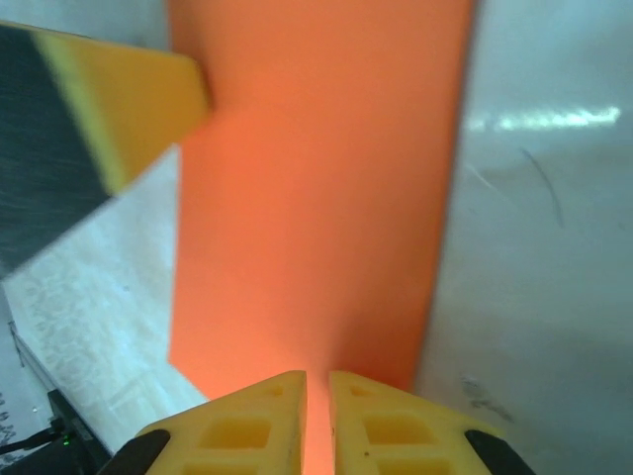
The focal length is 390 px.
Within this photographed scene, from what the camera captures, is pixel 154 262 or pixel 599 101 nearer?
pixel 599 101

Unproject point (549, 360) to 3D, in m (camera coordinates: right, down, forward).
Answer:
(0.041, 0.021, 0.069)

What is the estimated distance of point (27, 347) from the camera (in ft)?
1.630

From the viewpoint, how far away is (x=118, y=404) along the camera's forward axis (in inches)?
10.65

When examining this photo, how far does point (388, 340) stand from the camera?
0.091m

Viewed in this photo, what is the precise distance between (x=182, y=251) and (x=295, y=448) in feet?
0.328

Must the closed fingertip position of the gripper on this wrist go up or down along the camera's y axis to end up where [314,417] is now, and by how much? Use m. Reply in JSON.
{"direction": "down", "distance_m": 0.018}

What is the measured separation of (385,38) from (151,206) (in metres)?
0.118

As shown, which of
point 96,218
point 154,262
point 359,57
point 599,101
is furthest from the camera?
point 96,218

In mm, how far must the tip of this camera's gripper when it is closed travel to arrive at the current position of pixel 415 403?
28

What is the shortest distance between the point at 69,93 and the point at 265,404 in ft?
0.236

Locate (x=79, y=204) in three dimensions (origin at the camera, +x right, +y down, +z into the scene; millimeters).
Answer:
(-52, -8, 84)

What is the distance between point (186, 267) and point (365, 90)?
0.331ft

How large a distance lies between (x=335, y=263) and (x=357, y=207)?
0.016m

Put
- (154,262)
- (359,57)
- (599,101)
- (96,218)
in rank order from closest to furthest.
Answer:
(599,101) → (359,57) → (154,262) → (96,218)

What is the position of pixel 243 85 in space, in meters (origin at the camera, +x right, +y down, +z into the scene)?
(-0.019, -0.041, 0.102)

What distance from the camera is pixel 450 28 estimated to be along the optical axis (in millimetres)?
65

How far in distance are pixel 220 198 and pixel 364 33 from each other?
67 millimetres

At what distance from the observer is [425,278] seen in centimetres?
8.1

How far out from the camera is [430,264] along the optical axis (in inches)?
3.13

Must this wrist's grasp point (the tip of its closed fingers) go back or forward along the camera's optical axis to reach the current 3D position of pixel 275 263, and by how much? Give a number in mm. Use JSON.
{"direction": "forward", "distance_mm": 19}

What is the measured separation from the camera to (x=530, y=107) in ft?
0.199

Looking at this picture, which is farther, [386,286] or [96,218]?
[96,218]

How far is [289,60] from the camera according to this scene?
9.0 centimetres

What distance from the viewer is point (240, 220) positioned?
11.8 cm

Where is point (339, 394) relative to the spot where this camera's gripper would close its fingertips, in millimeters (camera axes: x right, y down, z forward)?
(4, -5, -17)

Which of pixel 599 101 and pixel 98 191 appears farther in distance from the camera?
pixel 98 191
